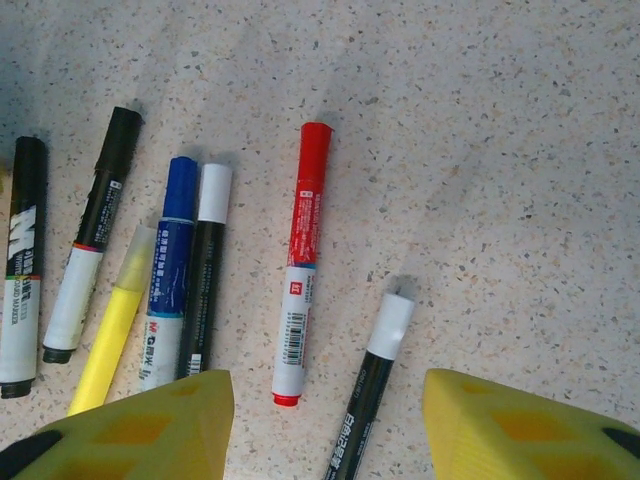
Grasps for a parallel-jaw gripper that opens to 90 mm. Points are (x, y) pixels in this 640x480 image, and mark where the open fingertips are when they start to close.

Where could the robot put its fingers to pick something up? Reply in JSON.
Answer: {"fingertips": [[269, 259], [337, 266]]}

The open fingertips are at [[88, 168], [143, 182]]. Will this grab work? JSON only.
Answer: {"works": true}

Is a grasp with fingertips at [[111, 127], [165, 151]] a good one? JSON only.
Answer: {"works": false, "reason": "off_balance"}

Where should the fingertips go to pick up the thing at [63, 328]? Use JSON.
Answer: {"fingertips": [[83, 182], [136, 209]]}

